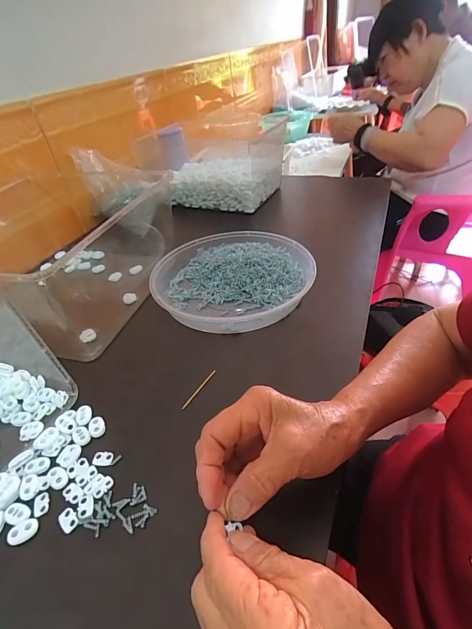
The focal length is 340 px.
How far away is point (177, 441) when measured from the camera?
1.066 feet

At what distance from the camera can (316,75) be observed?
7.102 feet

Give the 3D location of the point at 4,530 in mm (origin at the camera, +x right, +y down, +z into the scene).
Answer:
(-189, 177, 275)

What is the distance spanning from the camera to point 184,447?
319 mm

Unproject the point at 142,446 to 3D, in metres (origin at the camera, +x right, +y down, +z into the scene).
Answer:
(-0.090, 0.128, 0.324)

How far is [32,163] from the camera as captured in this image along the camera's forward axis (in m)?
0.609

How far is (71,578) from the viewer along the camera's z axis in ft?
0.813

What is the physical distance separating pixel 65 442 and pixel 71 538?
0.091 meters

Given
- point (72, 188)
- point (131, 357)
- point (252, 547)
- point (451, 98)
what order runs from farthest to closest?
point (451, 98), point (72, 188), point (131, 357), point (252, 547)

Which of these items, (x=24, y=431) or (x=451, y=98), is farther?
(x=451, y=98)

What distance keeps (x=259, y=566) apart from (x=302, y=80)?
249.3 centimetres

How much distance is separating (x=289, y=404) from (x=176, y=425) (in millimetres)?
150

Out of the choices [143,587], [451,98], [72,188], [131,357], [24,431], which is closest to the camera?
[143,587]

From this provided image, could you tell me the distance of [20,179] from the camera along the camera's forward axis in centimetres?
59.4

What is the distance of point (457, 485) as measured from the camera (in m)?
0.245

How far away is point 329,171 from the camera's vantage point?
120.7 cm

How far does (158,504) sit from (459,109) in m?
1.174

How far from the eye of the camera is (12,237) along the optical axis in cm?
60.2

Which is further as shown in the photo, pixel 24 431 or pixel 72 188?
pixel 72 188

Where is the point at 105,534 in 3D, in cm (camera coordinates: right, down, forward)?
(-10.4, 17.6, 26.8)

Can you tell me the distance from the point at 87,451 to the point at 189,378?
12.3 cm

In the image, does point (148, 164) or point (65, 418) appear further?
point (148, 164)

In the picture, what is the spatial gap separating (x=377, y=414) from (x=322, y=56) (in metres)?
2.675
